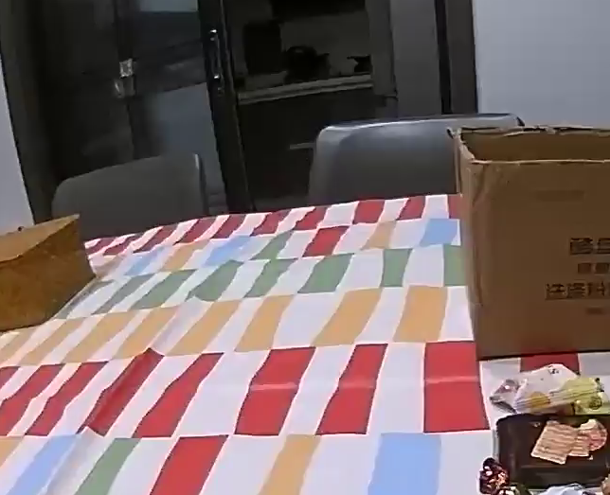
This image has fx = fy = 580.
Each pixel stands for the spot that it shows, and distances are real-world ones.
The Euclidean distance from the point at (438, 294) to the point at (98, 55) measures 1.77 metres.
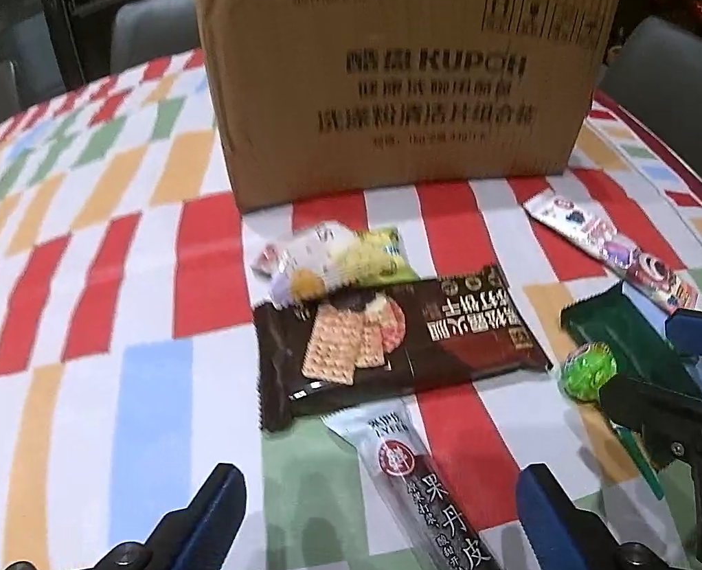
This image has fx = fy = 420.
The Euclidean distance from the point at (503, 19) to the point at (327, 54) measures 0.09 metres.
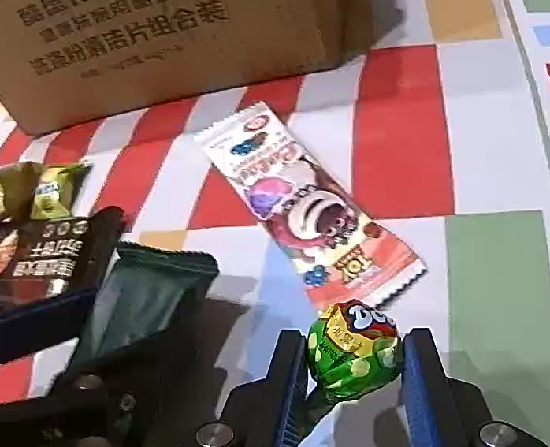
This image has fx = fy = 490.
The Euclidean distance from the point at (339, 247) to the point at (180, 399) measures 0.08 metres.
